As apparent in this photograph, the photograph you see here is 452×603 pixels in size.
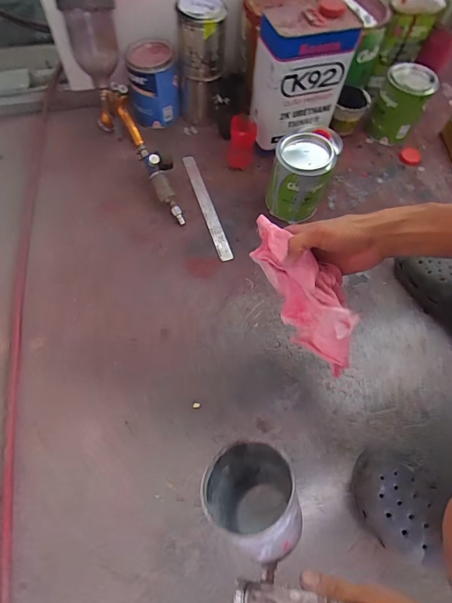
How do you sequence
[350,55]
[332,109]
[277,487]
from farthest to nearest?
[332,109]
[350,55]
[277,487]

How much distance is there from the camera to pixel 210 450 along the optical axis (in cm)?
52.2

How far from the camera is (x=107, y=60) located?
0.729 meters

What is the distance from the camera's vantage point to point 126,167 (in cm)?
78.6

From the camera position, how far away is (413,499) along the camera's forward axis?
467 millimetres

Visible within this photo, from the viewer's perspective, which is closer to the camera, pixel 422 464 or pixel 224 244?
pixel 422 464

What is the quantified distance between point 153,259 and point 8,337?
0.281m

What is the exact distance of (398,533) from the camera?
1.506 feet

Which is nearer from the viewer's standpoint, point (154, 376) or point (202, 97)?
point (154, 376)

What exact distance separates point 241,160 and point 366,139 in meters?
0.329

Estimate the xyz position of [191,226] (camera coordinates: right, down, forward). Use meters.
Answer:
(-0.069, -0.152, 0.721)

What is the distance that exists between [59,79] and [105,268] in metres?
0.595

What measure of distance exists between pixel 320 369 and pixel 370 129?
63.8 cm

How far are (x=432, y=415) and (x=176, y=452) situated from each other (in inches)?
16.11

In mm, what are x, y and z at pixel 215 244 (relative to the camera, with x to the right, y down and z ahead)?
(-21, -113, 707)

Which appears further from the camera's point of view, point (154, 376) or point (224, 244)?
point (224, 244)

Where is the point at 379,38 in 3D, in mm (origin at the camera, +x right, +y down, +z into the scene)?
(345, -591, 803)

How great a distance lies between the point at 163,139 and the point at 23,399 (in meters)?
0.613

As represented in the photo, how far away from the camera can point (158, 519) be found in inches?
19.15

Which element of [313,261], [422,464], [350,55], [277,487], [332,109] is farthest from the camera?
[332,109]

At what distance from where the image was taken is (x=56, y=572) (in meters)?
0.454

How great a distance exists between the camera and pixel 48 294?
0.648 meters

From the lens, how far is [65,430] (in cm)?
52.9
